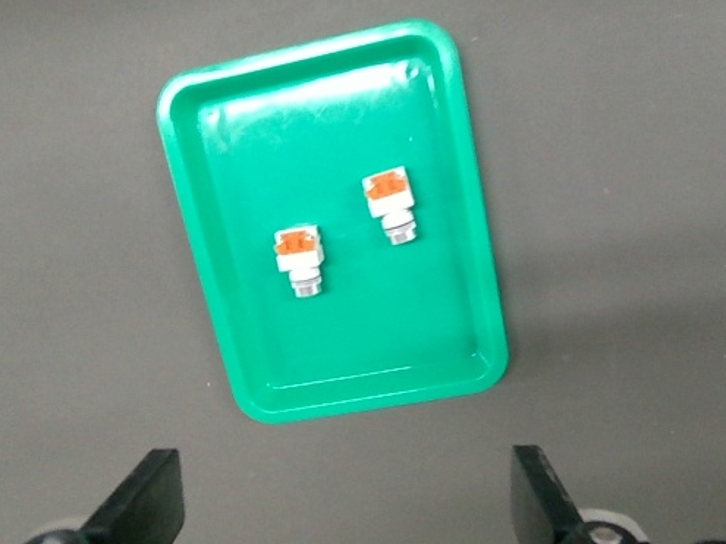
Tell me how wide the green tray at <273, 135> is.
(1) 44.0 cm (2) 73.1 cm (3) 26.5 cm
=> (3) 26.5 cm
